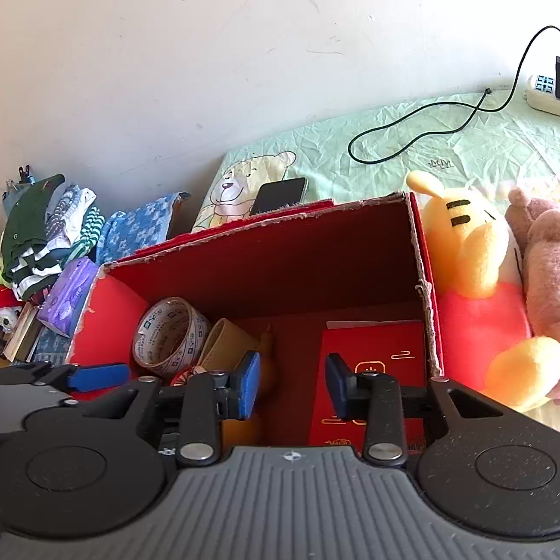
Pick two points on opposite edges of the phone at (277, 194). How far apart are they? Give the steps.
Real size ≈ 7.3 cm
Endpoints: (254, 200), (305, 189)
Size in pixels = √((305 − 254)² + (200 − 189)²) = 52 px
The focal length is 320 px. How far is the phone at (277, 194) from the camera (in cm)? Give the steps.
Distance from the camera = focal length × real size / size in pixels = 320 × 7.3 / 52 = 44.9 cm
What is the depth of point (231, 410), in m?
0.091
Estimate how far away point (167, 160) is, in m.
0.600
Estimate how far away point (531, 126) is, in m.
0.341
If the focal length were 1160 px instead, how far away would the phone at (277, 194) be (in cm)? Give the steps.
Distance from the camera = focal length × real size / size in pixels = 1160 × 7.3 / 52 = 162.8 cm
